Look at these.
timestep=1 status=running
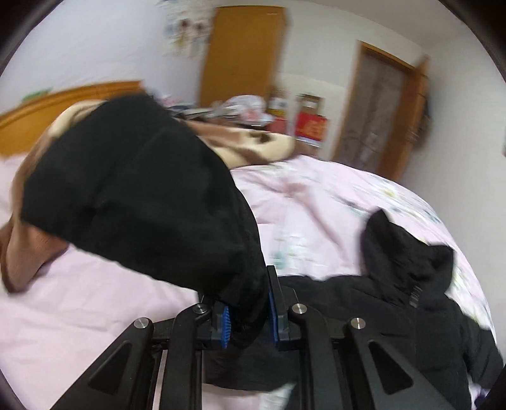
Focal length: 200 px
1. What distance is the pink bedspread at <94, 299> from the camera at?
9.5 in.
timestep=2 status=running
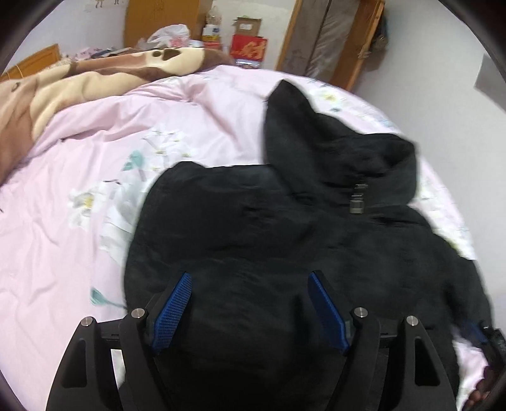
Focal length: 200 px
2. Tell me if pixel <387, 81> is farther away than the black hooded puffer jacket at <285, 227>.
Yes.
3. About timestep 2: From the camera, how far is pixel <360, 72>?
62.9 in.
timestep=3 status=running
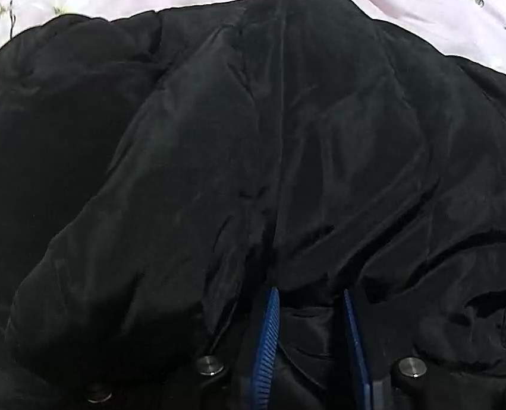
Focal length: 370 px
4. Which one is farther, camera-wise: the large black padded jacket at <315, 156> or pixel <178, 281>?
The large black padded jacket at <315, 156>.
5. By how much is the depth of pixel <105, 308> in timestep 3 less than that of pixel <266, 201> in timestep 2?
3.7 in.
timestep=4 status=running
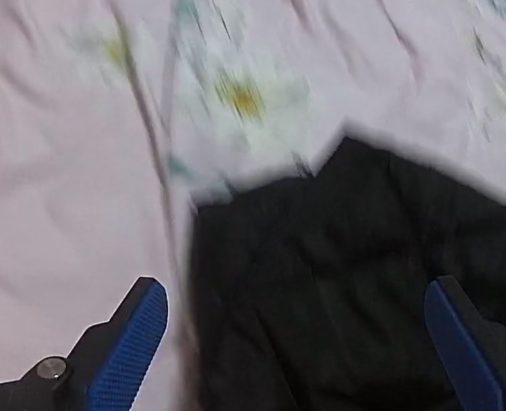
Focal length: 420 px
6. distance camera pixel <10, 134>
10.3 in.
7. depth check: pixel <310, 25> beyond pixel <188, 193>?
Yes.
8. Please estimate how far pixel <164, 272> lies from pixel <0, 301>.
4.3 in.
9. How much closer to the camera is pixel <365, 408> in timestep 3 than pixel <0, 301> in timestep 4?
6.0 in.
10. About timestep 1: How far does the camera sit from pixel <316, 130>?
83.5 in.
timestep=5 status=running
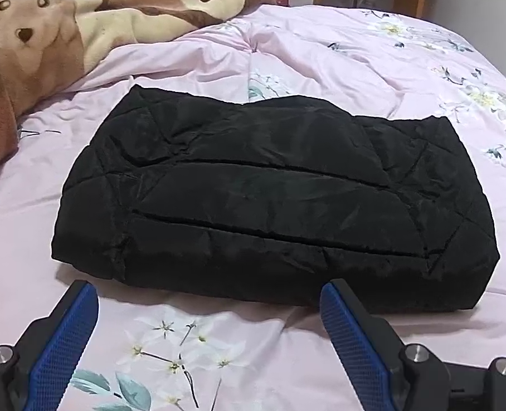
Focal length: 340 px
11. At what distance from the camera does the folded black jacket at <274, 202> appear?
14.2 in.
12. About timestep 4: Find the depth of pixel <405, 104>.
19.1 in.
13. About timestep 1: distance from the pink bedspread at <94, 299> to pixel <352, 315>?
17.5 in.
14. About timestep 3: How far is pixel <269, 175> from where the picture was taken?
4.4 in.
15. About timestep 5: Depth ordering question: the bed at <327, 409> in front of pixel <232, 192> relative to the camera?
Yes.
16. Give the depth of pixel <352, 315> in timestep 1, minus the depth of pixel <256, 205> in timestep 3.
5.9 in.
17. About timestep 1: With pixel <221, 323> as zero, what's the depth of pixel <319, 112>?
77.9 in.
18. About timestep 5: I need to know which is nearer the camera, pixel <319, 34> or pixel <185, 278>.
Pixel <185, 278>.
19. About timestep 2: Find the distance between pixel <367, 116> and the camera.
24.1 in.
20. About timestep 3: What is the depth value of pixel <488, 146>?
4.7 in.
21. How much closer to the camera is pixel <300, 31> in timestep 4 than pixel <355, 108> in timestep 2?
7.6 in.
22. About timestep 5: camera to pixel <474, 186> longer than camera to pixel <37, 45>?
No.
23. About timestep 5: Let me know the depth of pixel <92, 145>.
15.8 in.
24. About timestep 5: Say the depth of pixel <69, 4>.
27.4 in.
